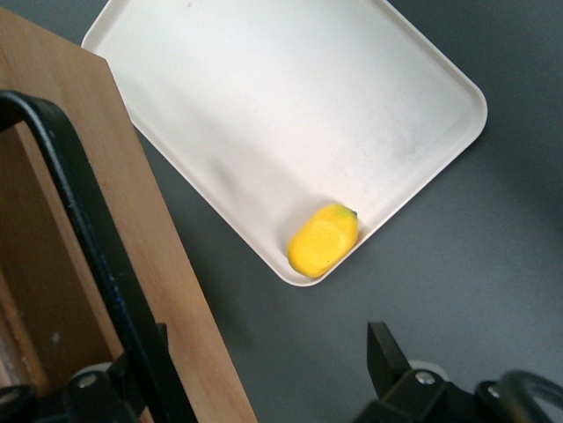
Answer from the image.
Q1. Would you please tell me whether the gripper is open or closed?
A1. It appears open.

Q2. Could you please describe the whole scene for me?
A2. A pale, round-cornered tray lies on a plain dark grey surface, with a single yellow fruit resting near its lowest corner. On the left is a light wooden object with a curved black bar across it. Black mechanical parts with screws reach in from the bottom edge of the view.

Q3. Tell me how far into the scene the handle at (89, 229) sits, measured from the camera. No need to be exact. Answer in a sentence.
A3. The camera depth at the handle at (89, 229) is 10 centimetres.

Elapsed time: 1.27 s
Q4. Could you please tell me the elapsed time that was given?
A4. 1.27 s

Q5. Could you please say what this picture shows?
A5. The picture shows a yellow lemon-like fruit in the corner of a white tray on a dark grey surface, with a wooden object with a black handle at the left.

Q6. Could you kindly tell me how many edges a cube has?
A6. A cube has twelve edges.

